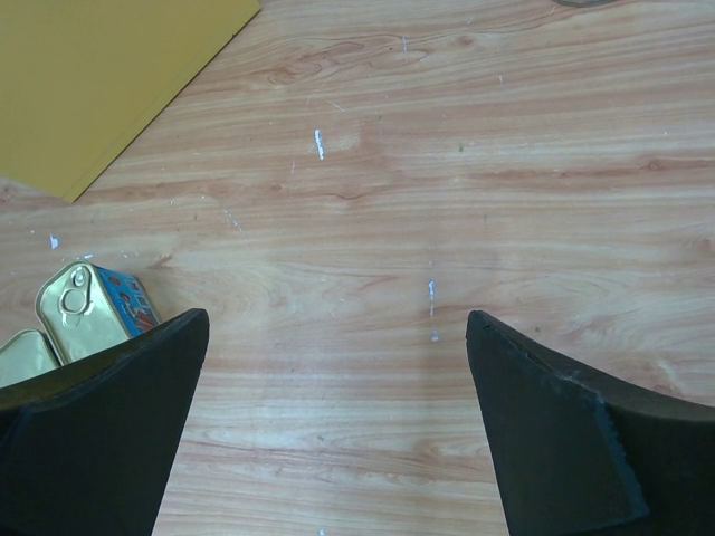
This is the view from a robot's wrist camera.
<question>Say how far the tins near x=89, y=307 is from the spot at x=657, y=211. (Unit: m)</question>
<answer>0.383 meters</answer>
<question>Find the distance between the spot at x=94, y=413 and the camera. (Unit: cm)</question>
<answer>8.7 centimeters</answer>
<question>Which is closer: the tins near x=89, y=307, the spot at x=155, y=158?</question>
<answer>the tins near x=89, y=307</answer>
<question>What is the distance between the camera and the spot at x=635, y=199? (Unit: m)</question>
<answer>0.277 meters</answer>
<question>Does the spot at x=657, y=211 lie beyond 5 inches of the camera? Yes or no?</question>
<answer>yes</answer>
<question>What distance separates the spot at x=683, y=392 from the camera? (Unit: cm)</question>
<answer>25.1 centimeters</answer>
